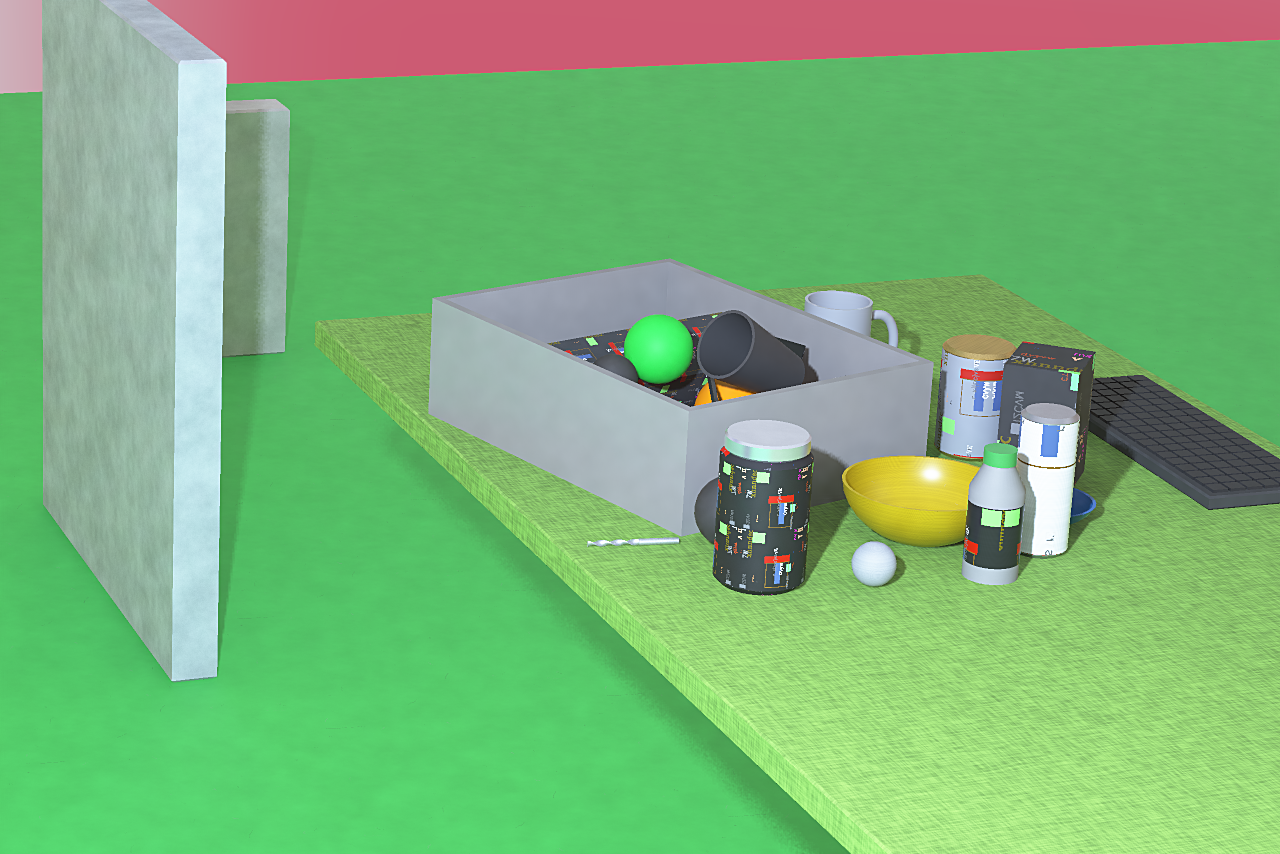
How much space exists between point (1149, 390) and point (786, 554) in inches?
28.34

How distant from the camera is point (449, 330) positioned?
3402 mm

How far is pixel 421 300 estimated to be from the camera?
246.07 inches

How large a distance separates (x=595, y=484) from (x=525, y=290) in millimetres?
302

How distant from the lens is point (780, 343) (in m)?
3.296

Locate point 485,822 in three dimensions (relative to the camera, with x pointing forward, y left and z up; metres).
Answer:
(4.195, 0.186, -0.477)

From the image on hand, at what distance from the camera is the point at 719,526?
119.37 inches

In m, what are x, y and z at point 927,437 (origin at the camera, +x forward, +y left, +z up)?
(3.467, -0.287, -0.010)

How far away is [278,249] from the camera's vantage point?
5.844 m

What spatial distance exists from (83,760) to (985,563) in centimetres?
160.2

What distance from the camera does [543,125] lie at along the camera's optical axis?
754.7 cm

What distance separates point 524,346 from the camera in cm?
330.7

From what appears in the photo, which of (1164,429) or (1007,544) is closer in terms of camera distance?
(1007,544)

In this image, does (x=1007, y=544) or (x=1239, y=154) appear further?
(x=1239, y=154)

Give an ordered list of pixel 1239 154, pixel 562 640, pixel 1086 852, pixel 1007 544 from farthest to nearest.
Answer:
pixel 1239 154
pixel 562 640
pixel 1007 544
pixel 1086 852

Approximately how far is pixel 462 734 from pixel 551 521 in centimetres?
130.4

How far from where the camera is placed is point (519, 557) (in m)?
5.050

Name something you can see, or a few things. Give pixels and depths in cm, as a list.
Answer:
- ball [659,348]: 329.7 cm
- bowl [911,498]: 324.6 cm
